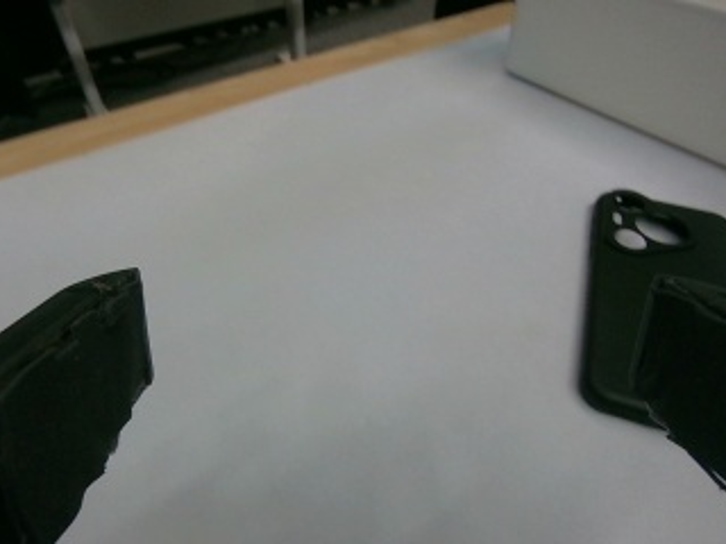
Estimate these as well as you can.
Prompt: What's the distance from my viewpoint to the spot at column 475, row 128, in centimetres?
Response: That's 39.7 centimetres.

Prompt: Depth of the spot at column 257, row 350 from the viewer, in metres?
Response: The spot at column 257, row 350 sits about 0.241 metres away.

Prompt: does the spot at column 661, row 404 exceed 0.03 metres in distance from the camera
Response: yes

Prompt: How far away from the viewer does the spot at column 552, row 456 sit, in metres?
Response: I'd estimate 0.206 metres.

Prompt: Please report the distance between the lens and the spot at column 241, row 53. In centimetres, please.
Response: The spot at column 241, row 53 sits about 202.1 centimetres away.

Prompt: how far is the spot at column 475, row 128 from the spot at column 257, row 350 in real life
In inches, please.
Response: Around 10.3 inches, point to point.

